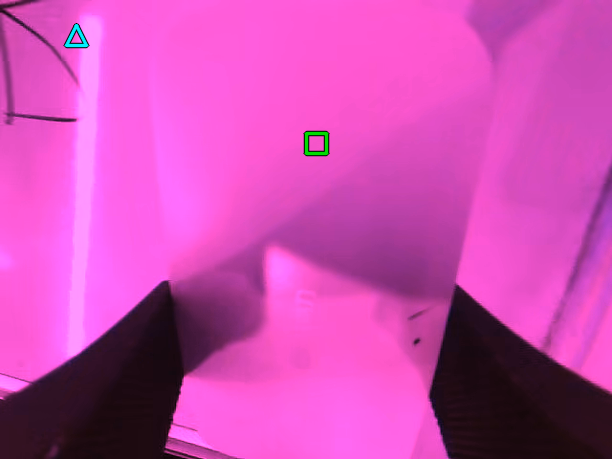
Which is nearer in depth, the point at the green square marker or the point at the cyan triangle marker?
point at the green square marker
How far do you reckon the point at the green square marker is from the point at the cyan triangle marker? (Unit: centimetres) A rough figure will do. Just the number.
18
